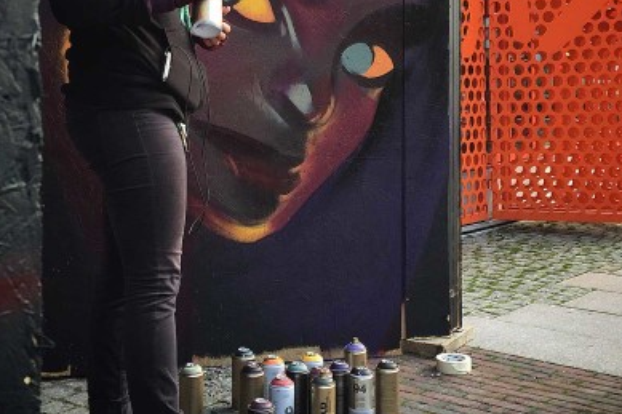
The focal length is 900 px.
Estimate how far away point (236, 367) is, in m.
3.658
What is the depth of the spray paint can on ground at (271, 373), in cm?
349.6
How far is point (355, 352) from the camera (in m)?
3.662
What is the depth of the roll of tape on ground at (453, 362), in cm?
416.8
